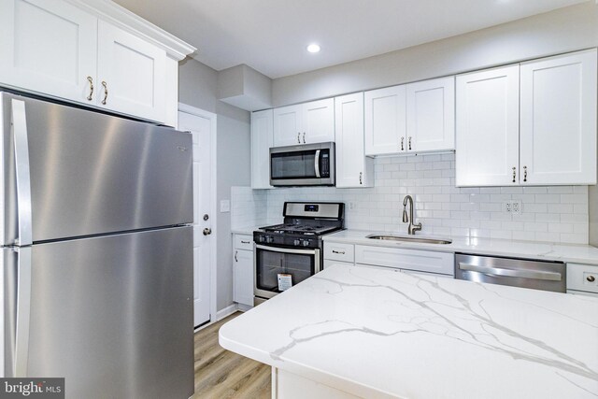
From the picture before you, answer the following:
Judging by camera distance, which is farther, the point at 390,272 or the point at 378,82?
the point at 378,82

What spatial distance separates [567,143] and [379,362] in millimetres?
2306

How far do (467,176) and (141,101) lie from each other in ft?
7.85

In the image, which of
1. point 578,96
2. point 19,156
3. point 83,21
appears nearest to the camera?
point 19,156

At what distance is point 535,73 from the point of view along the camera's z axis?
215 centimetres

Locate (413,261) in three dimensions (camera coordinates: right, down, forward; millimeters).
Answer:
(909, 490, 2367)

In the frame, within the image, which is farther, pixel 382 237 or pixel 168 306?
pixel 382 237

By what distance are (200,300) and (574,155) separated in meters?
3.23

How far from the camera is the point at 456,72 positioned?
2.40 metres

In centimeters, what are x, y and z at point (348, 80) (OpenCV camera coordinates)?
(48, -115, 289)

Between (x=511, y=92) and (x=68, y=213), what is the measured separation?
9.41ft

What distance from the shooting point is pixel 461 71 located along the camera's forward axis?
94.0 inches

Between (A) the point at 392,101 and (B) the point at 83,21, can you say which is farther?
(A) the point at 392,101

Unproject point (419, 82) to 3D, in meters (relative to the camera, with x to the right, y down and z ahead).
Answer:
(1.04, -1.01, 2.57)

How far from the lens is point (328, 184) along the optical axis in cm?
297

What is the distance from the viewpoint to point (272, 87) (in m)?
3.29

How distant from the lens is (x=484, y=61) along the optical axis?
229cm

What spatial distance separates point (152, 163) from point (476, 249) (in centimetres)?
218

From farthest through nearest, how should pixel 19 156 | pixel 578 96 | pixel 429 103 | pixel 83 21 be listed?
pixel 429 103 > pixel 578 96 > pixel 83 21 > pixel 19 156

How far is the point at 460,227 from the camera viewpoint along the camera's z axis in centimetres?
269

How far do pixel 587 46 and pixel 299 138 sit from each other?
2289mm

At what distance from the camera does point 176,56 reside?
1.97m

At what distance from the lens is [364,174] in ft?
9.41
